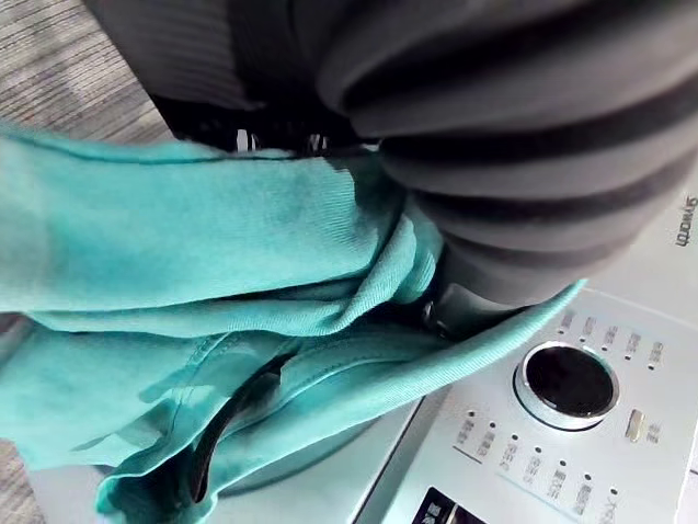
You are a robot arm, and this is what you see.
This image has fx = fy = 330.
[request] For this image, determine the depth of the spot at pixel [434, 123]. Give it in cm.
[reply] I'd estimate 5.3 centimetres.
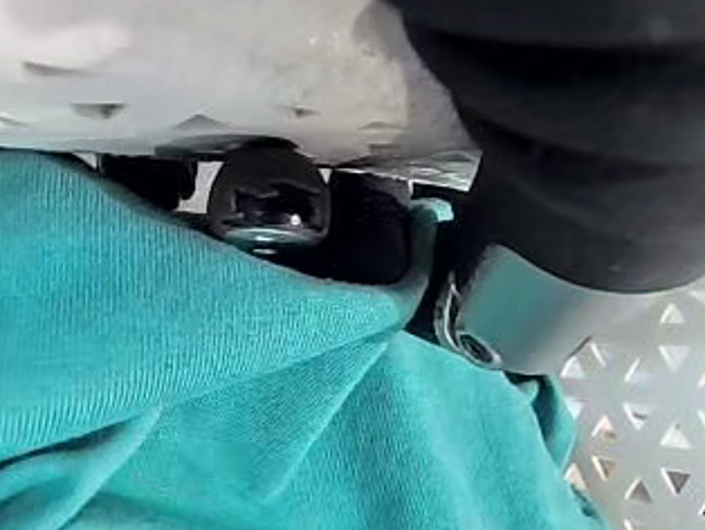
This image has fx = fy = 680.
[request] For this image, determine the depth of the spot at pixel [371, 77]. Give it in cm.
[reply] I'd estimate 7.8 centimetres.
